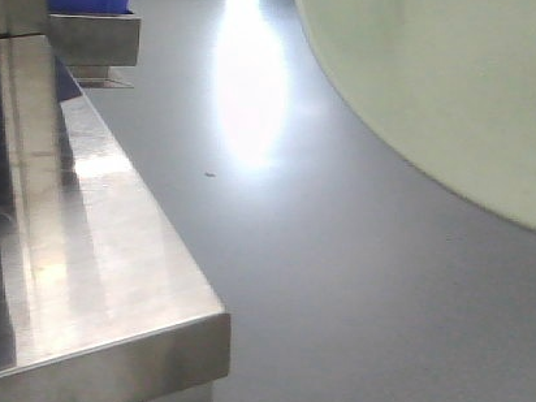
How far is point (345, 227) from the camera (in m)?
1.795
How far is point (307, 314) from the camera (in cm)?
148.1
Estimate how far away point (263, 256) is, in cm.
167.5
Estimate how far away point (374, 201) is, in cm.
194.4
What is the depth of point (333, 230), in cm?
178.1
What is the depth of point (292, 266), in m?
1.633
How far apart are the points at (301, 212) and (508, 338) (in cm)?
66.4
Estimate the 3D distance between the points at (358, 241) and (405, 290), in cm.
21.9
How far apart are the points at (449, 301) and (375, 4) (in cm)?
142.1
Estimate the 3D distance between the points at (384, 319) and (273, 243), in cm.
39.5
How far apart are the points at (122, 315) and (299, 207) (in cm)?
167.1
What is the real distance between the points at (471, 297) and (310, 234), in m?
0.450
